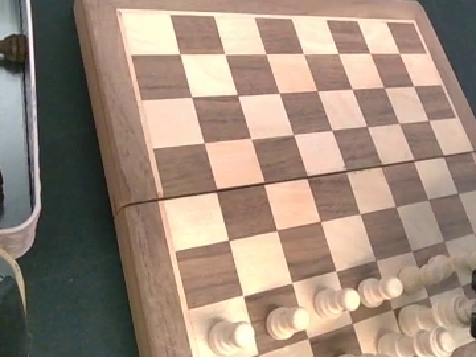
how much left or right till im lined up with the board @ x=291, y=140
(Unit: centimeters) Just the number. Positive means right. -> 1.4
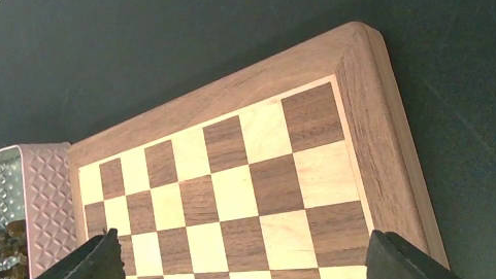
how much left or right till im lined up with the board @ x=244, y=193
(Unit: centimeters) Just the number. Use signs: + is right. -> 0.2
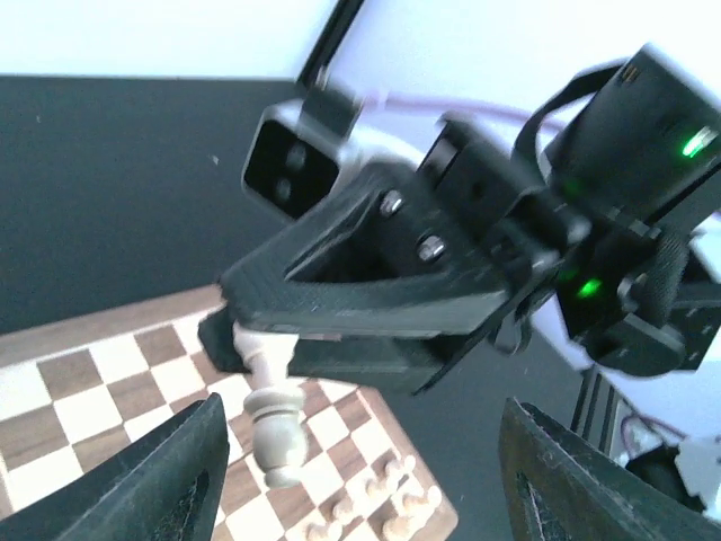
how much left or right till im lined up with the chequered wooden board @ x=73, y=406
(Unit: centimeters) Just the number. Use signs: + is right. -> -18.6
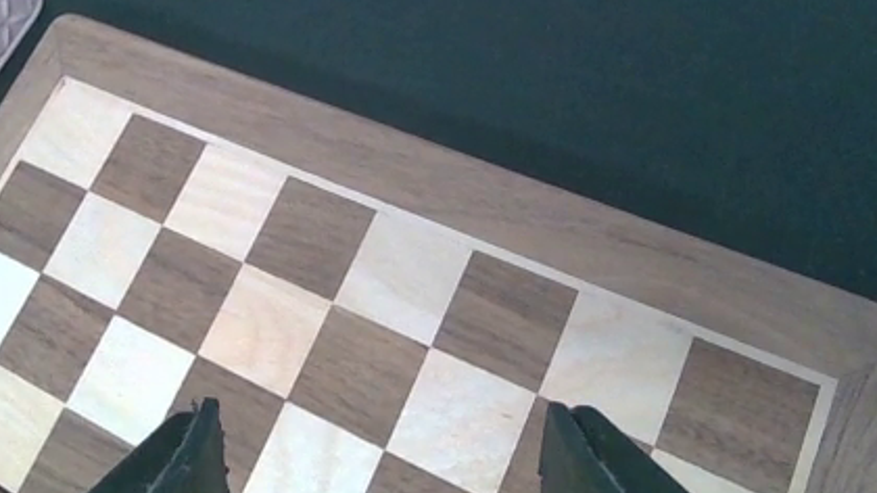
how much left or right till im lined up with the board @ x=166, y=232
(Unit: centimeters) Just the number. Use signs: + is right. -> -6.5
